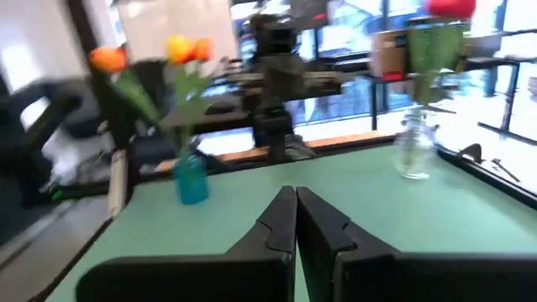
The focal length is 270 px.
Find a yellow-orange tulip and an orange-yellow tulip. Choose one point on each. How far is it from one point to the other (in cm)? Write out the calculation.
Yellow-orange tulip: pixel (204, 44), depth: about 48.6 cm
Orange-yellow tulip: pixel (106, 57), depth: about 40.0 cm
Gap across the image: about 13.3 cm
Depth gap = 48.6 - 40.0 = 8.6 cm
Total distance = sqrt(gap across the image^2 + depth gap^2) = sqrt(13.3^2 + 8.6^2) = 15.8 cm
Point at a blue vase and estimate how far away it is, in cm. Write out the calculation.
Pixel: (189, 169)
Edges: (186, 156), (195, 203)
Apparent size = sqrt((195 - 186)^2 + (203 - 156)^2) = 48 px
True size: about 9.9 cm
Distance = focal length * true size / apparent size = 270 * 9.9 / 48 = 55.7 cm
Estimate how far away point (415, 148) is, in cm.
53.1
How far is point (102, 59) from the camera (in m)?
0.40
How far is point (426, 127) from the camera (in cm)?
52.5
